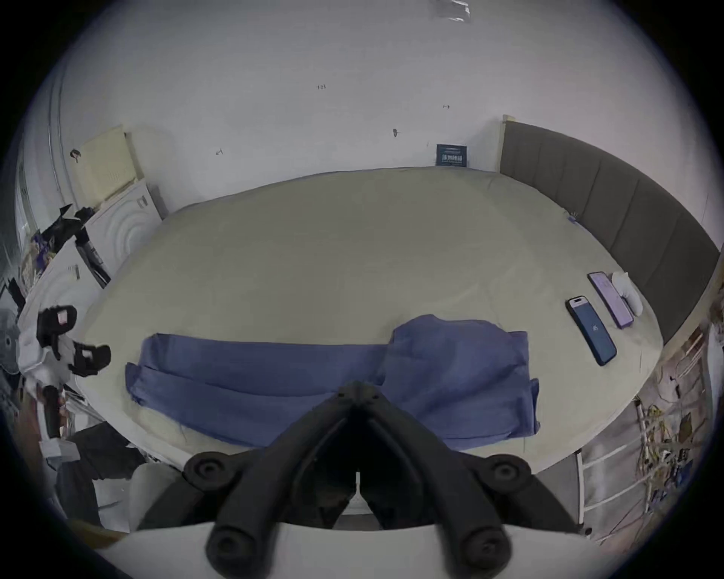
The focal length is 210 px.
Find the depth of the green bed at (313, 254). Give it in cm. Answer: 45.5 cm
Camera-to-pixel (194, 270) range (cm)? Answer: 47.5 cm
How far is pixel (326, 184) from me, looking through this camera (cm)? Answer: 83.7 cm
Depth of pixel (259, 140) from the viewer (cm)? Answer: 87.3 cm
